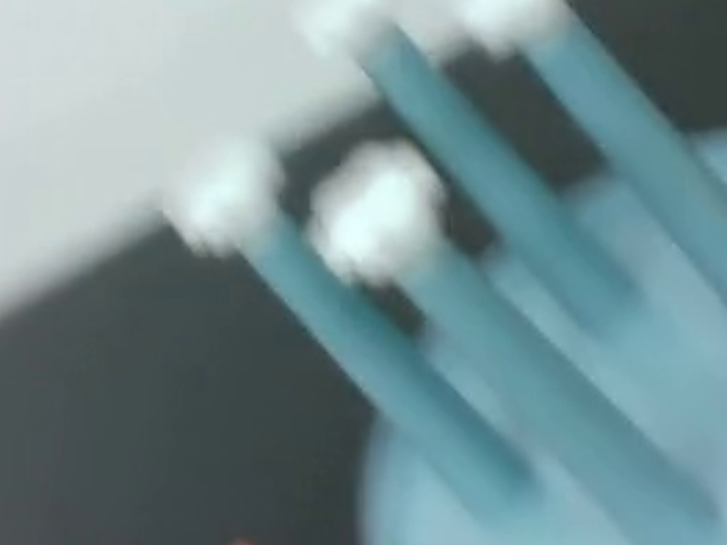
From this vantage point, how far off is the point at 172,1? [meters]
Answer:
approx. 0.727 meters
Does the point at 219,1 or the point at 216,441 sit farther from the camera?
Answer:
the point at 219,1
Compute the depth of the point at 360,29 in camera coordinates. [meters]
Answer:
approx. 0.444 meters
